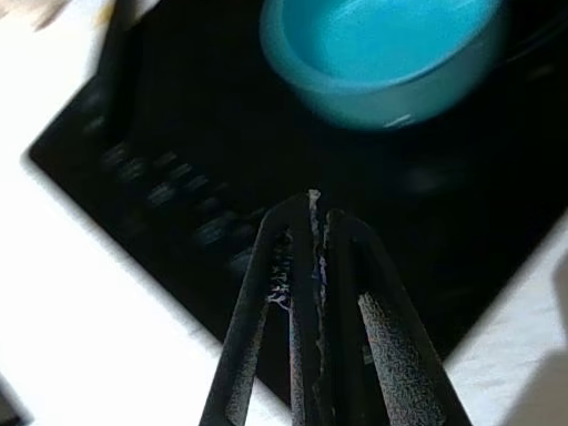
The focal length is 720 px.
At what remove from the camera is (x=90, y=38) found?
0.508 metres

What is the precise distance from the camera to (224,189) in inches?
15.95

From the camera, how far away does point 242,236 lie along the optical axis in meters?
0.387

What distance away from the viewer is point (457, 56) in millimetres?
336

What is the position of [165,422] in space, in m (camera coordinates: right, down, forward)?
(-0.061, 0.108, 0.363)

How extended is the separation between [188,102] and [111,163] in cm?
6.0

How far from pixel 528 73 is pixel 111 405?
0.901ft

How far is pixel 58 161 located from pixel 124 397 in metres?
0.170

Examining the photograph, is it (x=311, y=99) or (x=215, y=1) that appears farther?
(x=215, y=1)

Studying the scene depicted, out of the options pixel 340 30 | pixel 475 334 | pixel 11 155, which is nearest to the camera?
pixel 475 334

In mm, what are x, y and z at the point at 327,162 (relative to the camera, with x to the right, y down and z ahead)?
(23, -26, 389)

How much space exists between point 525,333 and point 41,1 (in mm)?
428

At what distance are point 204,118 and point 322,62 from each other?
0.080 metres

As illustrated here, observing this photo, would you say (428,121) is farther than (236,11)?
No

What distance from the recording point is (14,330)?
1.388 ft

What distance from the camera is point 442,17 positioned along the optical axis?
390 millimetres

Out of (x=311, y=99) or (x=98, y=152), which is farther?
(x=98, y=152)

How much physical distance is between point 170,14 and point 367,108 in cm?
19.2

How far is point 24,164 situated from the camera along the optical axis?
479 mm

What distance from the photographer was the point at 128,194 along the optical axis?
427 millimetres

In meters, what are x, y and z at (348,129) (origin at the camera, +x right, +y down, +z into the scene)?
(0.034, -0.044, 0.393)

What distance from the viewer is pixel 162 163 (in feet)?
1.406

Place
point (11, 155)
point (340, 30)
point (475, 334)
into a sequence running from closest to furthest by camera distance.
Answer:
point (475, 334) < point (340, 30) < point (11, 155)
